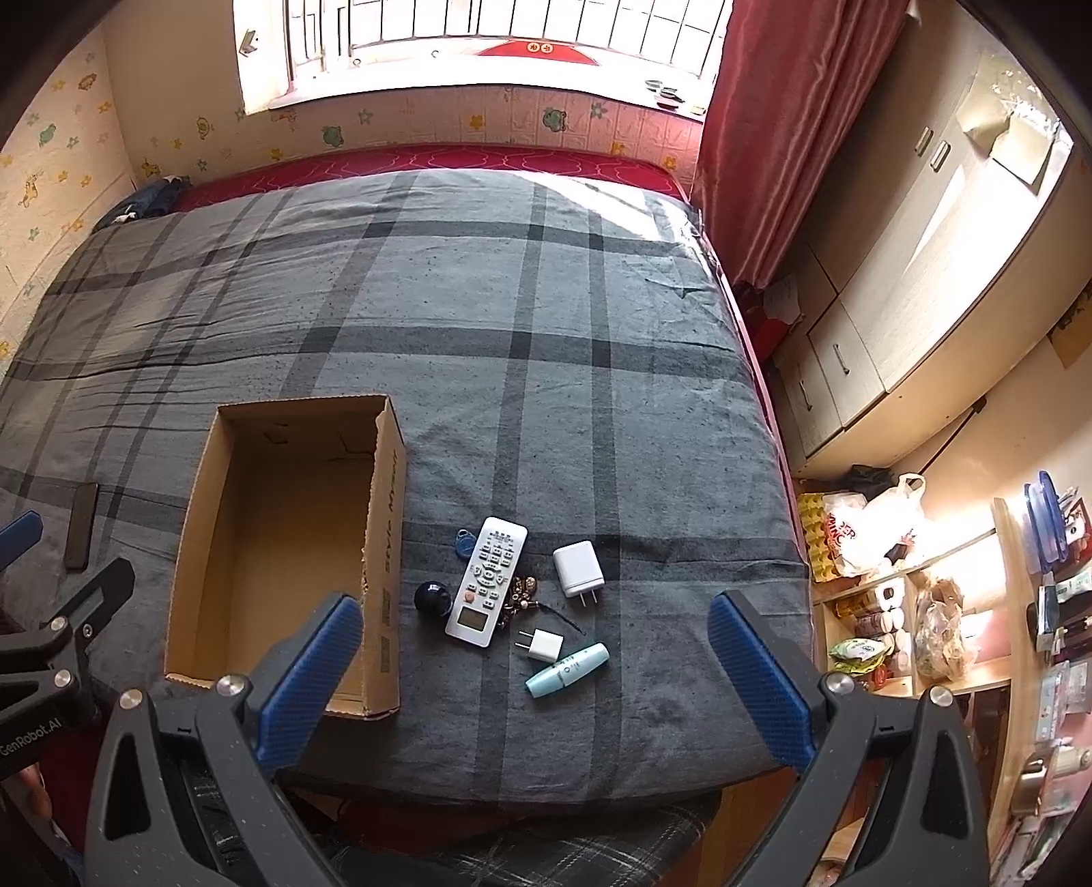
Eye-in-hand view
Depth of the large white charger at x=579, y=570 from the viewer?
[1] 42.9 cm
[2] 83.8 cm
1
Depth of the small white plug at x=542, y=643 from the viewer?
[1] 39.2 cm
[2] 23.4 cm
1
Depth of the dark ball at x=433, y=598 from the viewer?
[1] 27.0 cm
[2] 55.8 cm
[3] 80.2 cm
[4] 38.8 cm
4
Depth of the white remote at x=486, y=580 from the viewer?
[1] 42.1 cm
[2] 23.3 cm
1
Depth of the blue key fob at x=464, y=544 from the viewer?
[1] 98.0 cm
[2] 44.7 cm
2
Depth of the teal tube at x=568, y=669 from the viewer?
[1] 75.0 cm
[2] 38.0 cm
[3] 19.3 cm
2
